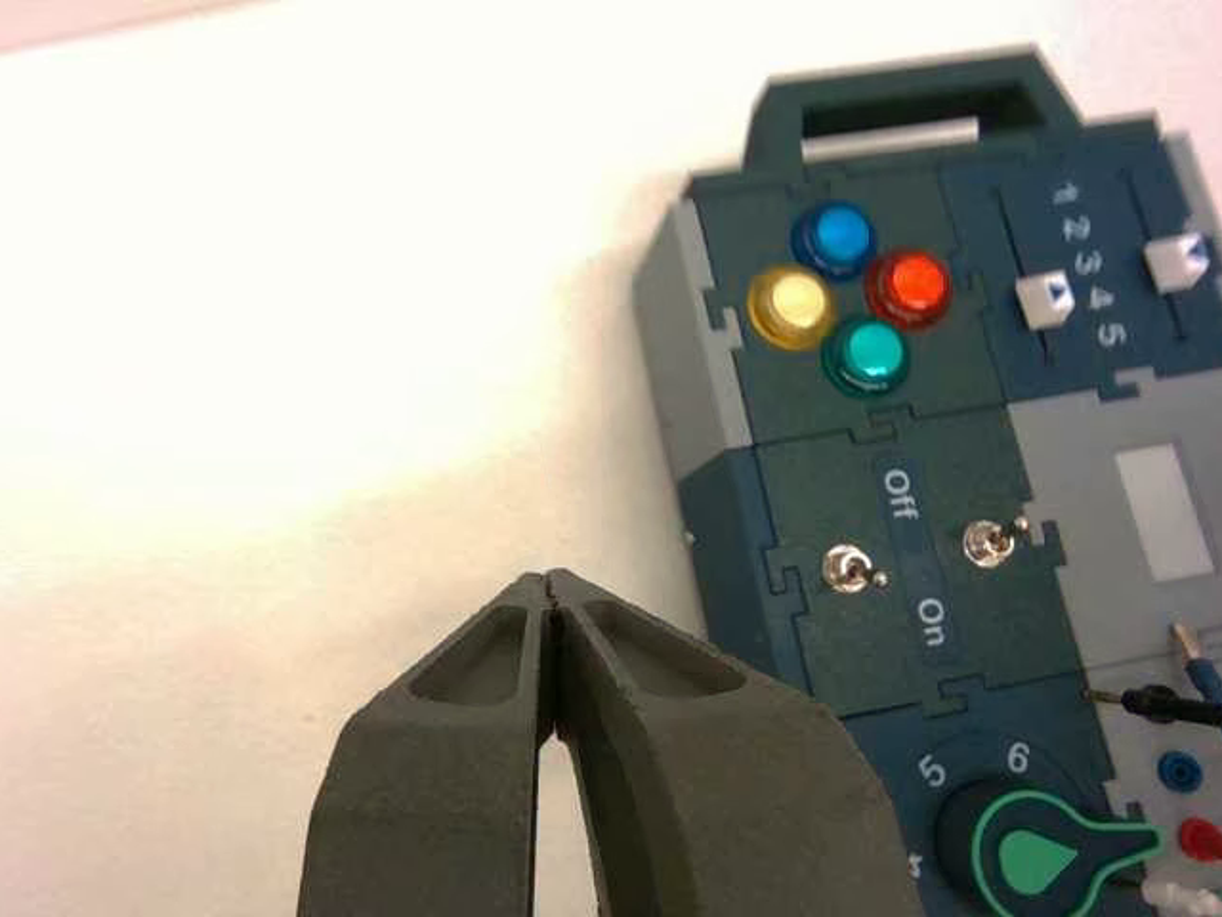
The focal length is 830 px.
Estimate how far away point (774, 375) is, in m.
0.30
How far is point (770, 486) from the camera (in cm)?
29.2
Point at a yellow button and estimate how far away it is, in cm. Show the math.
Location: (789, 297)
Endpoints: (749, 309), (833, 309)
Apparent size = 833 − 749 = 84 px
Actual size ≈ 3.0 cm
Distance from the camera = focal length × actual size / apparent size = 830 × 3.0 / 84 = 29.6 cm
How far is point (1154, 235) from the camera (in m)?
0.32
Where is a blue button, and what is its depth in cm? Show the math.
Location: (835, 243)
Endpoints: (800, 218), (868, 257)
Apparent size = √((868 − 800)² + (257 − 218)²) = 78 px
Actual size ≈ 2.8 cm
Distance from the camera = focal length × actual size / apparent size = 830 × 2.8 / 78 = 29.8 cm
